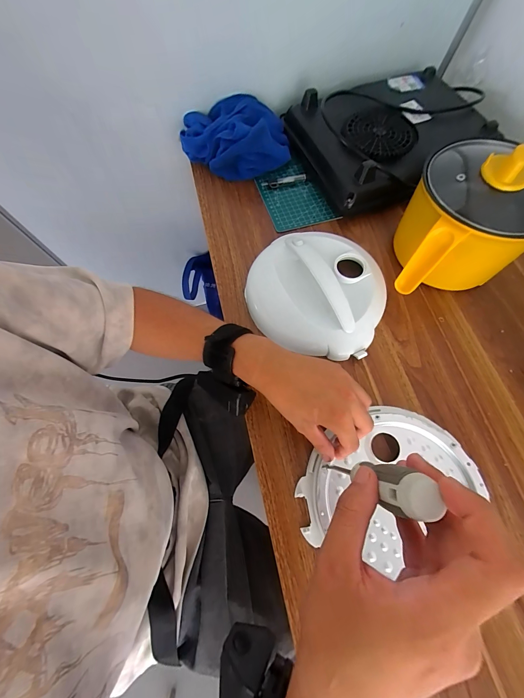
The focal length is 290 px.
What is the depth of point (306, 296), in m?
0.39
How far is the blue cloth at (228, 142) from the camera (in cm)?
53.8
